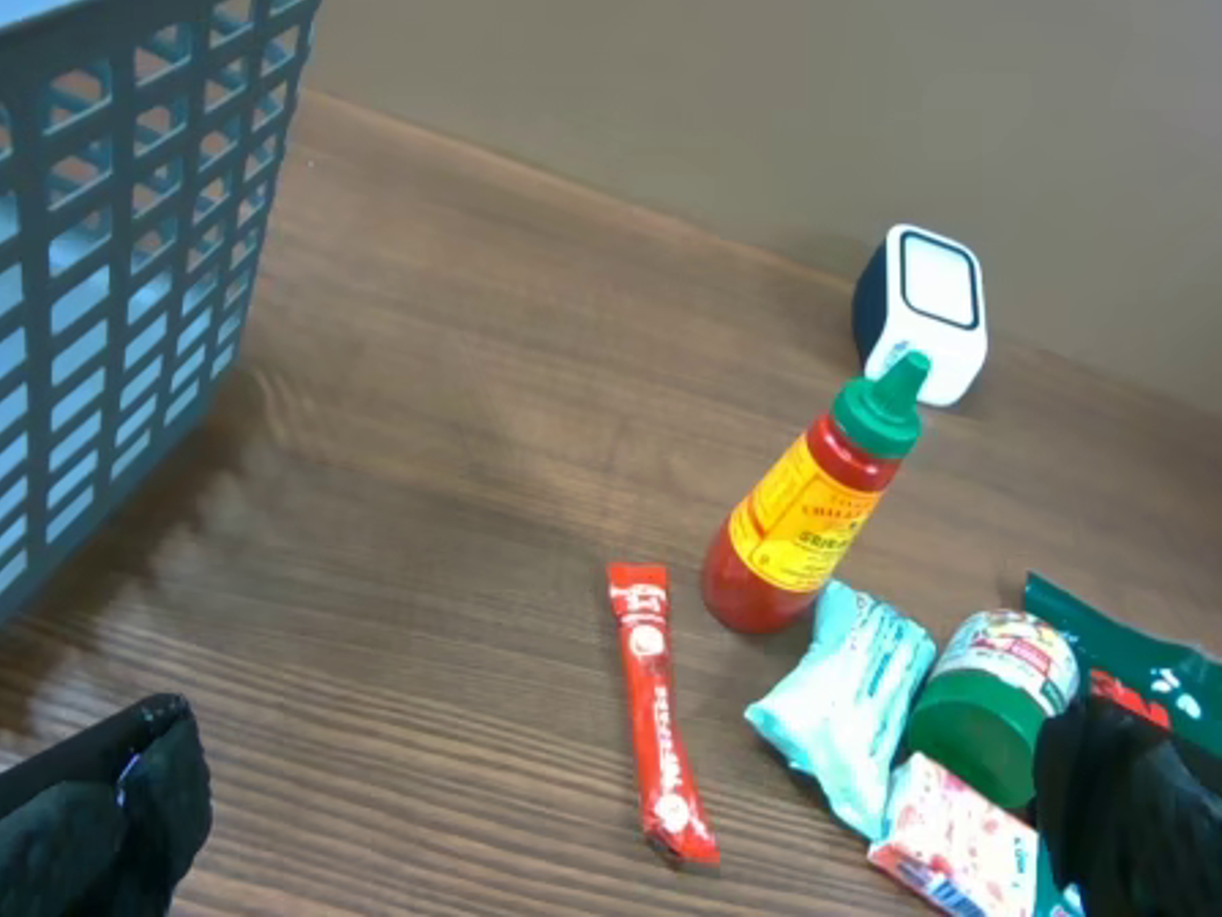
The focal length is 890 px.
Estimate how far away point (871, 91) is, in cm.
70.9
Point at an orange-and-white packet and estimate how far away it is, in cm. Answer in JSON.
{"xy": [956, 850], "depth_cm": 40.5}
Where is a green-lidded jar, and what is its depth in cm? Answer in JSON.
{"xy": [1005, 675], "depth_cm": 44.6}
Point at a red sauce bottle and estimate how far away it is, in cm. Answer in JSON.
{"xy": [792, 525], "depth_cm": 43.5}
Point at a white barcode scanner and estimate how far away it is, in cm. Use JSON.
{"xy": [920, 287], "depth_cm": 69.9}
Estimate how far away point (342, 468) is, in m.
0.471
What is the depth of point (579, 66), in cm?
71.0
